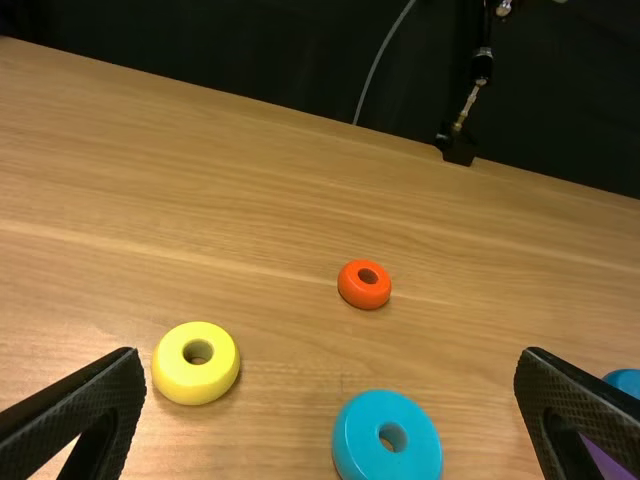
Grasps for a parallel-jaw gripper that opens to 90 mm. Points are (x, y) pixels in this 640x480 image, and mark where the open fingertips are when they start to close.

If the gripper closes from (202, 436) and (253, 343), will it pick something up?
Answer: No

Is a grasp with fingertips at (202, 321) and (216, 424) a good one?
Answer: Yes

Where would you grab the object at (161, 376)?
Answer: [[132, 369], [255, 372]]

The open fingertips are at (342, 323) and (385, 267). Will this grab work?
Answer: Yes

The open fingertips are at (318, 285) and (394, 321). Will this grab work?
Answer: No

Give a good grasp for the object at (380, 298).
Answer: [[326, 273], [398, 308]]

